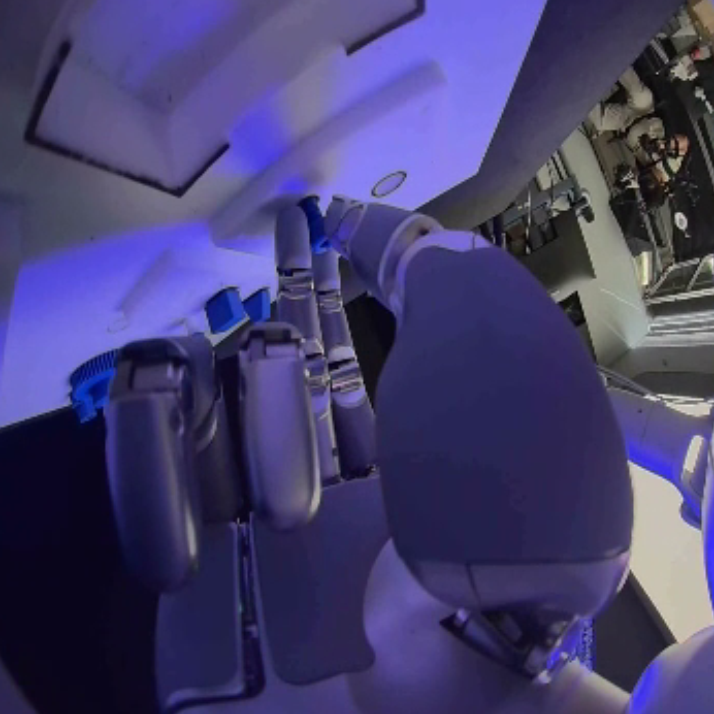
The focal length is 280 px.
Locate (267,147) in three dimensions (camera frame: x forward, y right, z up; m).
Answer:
(0.080, -0.032, 0.055)

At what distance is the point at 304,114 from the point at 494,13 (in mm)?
73

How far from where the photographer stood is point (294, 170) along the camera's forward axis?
9.6 centimetres

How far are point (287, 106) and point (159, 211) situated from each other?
0.053m

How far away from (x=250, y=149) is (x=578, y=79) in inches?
8.77

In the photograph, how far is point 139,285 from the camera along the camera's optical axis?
10.9 cm

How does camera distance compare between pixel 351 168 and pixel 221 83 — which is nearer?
pixel 221 83

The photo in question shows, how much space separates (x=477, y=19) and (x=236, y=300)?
17.0 centimetres

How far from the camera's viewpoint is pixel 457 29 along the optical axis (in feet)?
0.202

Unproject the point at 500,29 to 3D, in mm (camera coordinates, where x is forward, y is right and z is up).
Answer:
(64, 51, 97)

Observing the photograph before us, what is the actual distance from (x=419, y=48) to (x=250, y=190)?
75mm

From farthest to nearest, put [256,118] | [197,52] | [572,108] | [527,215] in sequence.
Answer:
1. [527,215]
2. [572,108]
3. [256,118]
4. [197,52]

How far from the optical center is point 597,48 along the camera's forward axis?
0.084 meters

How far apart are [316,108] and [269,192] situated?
0.037 metres

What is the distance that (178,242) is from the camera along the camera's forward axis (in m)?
0.101

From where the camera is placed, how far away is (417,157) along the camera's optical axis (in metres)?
0.135

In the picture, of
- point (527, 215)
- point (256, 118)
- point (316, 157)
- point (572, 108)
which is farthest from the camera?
point (527, 215)

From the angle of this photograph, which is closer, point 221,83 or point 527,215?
point 221,83

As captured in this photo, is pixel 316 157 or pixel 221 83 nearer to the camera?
pixel 221 83

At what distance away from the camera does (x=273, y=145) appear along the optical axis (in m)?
0.081

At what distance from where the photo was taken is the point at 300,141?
0.277ft

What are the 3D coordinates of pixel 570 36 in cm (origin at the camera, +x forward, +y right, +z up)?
(7.3, 10.5, 12.8)

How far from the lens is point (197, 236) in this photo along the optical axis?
0.343ft
